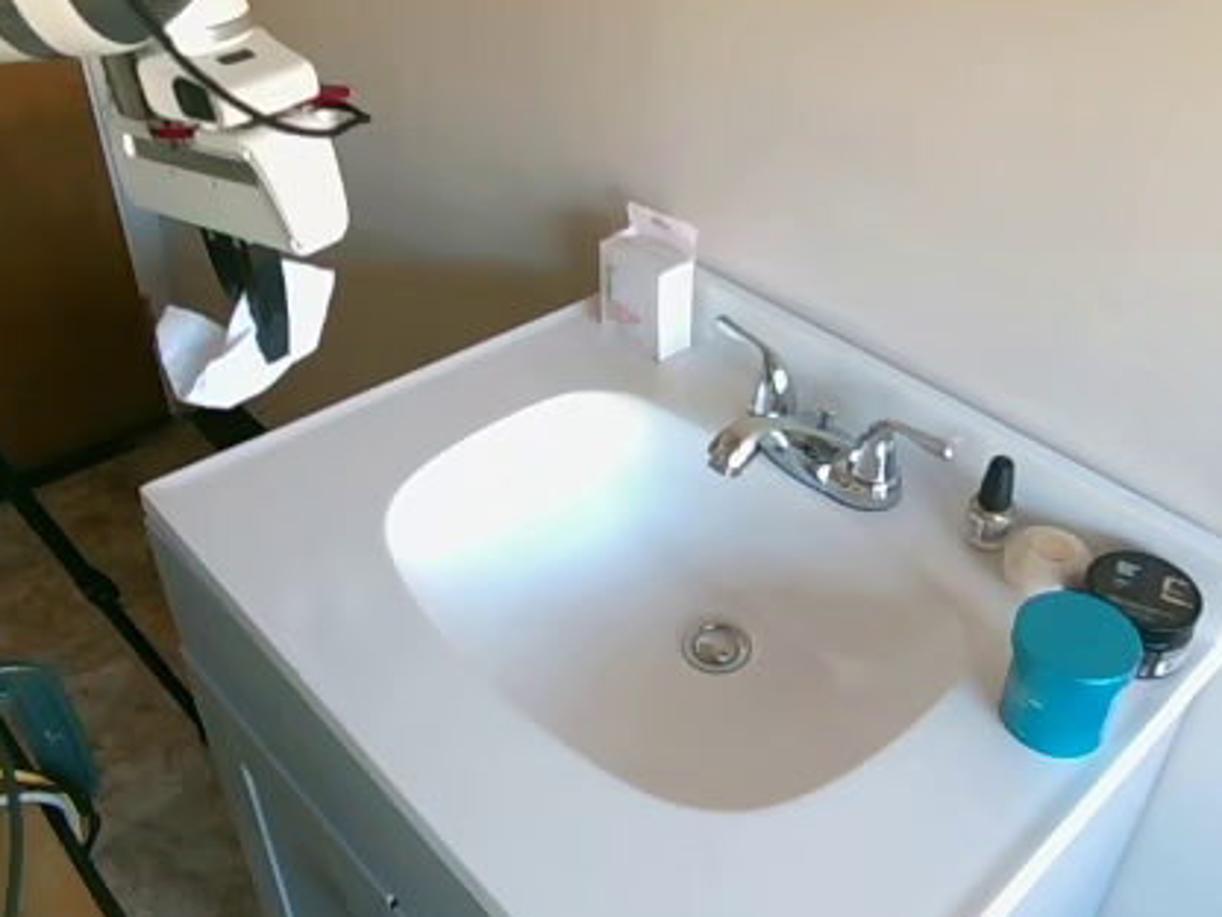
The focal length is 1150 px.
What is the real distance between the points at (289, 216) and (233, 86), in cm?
7.5
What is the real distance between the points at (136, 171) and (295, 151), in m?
0.165
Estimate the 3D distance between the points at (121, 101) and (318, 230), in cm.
13.3
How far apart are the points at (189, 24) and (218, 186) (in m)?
0.095
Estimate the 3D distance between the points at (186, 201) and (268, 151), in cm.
11.6
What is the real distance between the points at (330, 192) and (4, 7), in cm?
18.6
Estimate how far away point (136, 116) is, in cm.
66.2
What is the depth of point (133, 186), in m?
0.758
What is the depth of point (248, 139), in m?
0.635
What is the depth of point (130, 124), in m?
0.722
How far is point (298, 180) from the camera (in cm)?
65.4
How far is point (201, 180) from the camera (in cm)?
69.9
